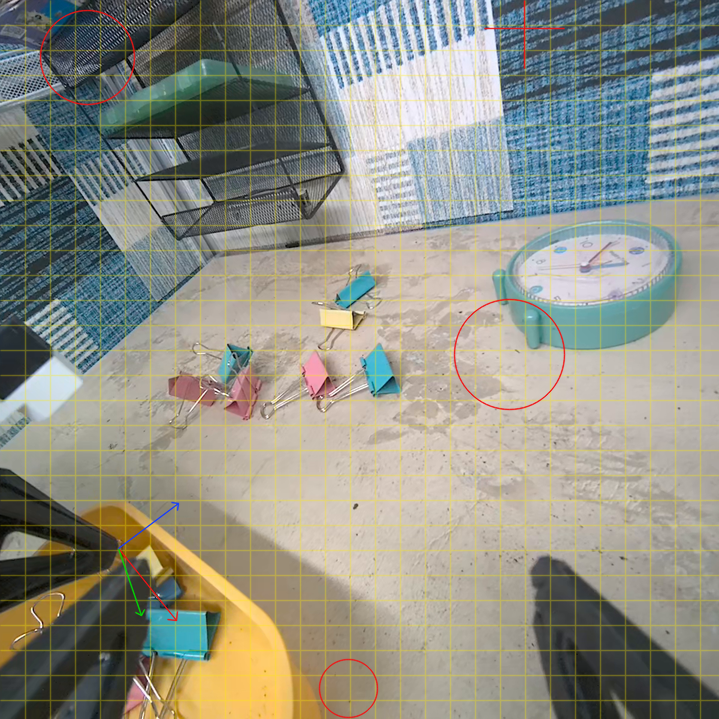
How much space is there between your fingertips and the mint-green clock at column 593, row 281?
32.8 cm

